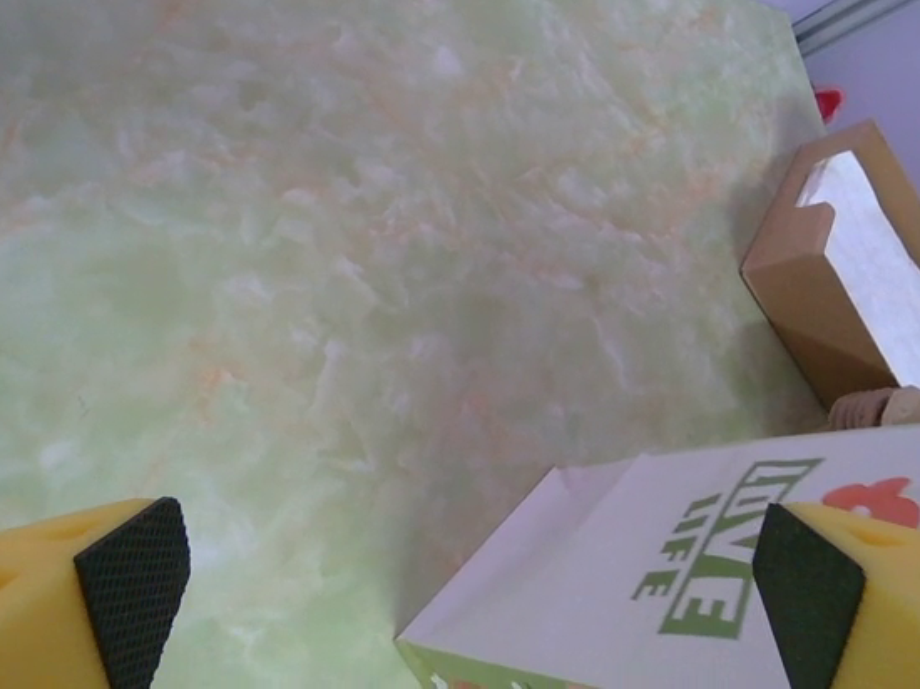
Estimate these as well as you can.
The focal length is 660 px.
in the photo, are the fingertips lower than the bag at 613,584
No.

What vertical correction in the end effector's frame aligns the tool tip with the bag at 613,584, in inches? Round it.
Move the gripper 4 inches down.

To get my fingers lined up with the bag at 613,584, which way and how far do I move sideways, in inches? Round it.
It's 2 inches to the right.

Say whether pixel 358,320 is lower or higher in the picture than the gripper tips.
In the picture, pixel 358,320 appears higher than the gripper tips.

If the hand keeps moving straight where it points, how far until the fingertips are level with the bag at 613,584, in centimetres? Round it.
Close to 7 centimetres.

